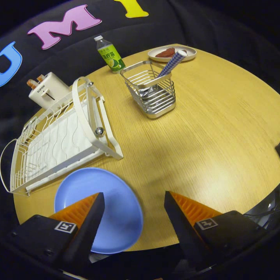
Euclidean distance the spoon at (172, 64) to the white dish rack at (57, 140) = 36.0 centimeters.
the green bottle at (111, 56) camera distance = 34.5 centimeters.
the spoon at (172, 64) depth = 15.4 centimeters.
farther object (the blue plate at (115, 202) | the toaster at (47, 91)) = The toaster.
